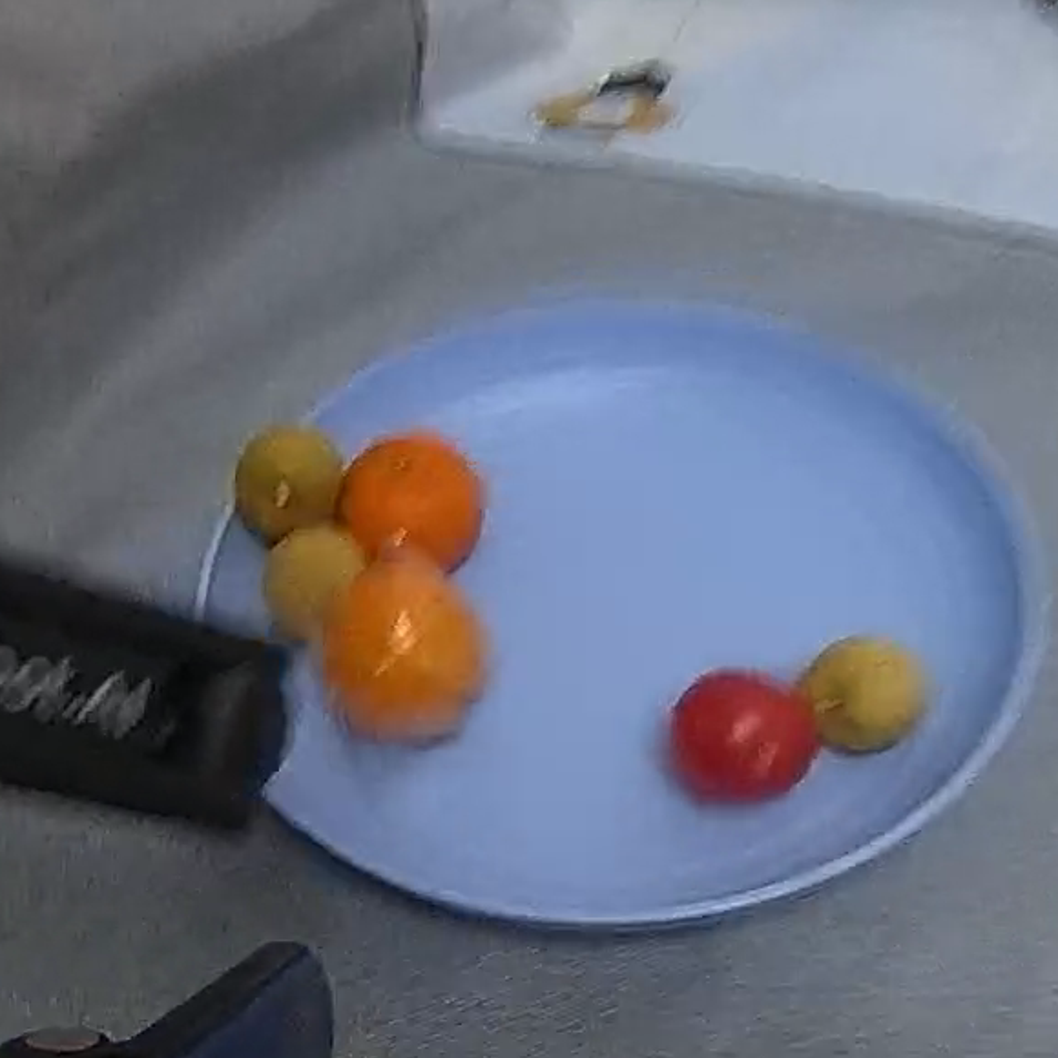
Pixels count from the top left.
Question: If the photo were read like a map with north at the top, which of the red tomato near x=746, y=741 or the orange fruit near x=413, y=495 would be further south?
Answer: the red tomato

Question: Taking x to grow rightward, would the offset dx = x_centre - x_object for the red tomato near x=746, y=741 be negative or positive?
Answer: negative

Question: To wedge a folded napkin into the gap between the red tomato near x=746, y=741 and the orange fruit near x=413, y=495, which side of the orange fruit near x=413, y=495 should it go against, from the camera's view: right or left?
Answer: right

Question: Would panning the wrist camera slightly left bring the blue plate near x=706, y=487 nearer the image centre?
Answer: no

